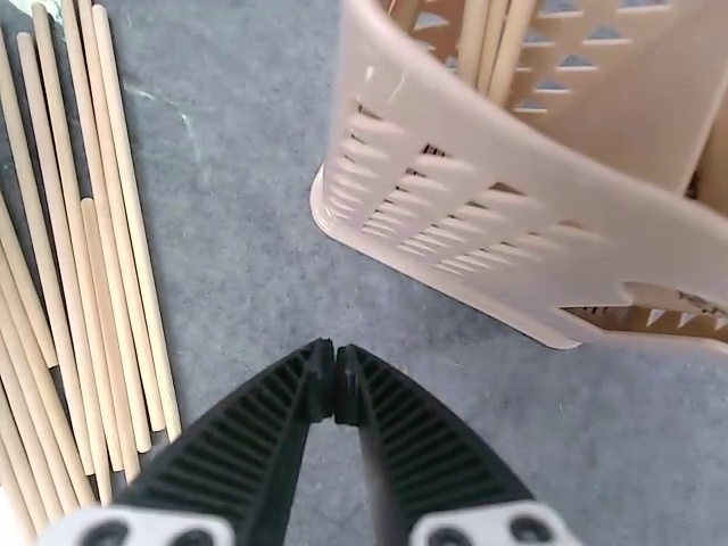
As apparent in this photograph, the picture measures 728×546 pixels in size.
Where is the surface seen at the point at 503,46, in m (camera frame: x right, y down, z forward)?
(0.032, -0.057, 0.128)

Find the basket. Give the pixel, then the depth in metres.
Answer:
(546, 205), 0.100 metres

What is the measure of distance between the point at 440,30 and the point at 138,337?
0.162 m

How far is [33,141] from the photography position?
0.696 ft

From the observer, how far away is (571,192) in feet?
0.290

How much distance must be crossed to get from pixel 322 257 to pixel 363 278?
20mm

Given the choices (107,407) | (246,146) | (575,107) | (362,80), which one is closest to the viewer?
(362,80)

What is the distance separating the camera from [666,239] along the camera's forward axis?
89mm

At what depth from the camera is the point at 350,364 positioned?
0.404 ft

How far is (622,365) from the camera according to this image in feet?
0.803

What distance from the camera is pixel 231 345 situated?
218 mm

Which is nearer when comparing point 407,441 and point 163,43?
point 407,441

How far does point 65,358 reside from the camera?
0.671ft

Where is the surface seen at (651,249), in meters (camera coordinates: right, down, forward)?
(0.051, -0.004, 0.096)

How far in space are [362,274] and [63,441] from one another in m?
0.136

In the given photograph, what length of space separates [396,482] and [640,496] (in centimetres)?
20.7

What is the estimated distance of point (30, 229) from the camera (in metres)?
0.208

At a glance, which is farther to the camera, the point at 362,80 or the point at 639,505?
the point at 639,505
